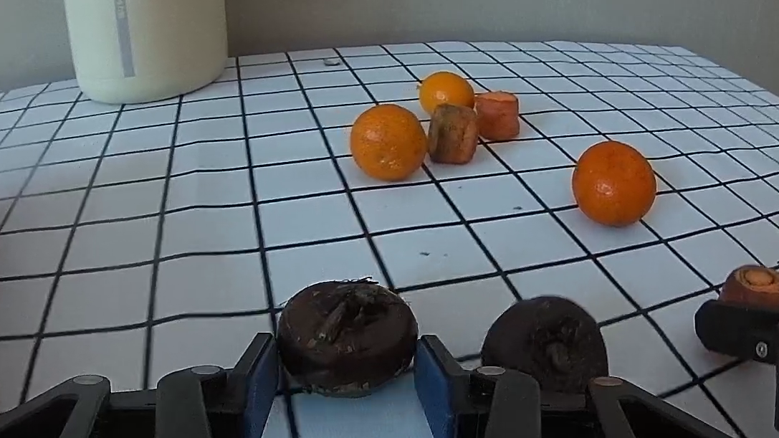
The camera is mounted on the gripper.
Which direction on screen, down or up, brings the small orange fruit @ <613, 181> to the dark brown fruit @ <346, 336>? down
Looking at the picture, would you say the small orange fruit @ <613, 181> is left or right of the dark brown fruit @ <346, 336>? right
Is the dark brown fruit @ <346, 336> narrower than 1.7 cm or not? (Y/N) N
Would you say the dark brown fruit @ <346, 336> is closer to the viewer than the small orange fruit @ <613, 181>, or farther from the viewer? closer
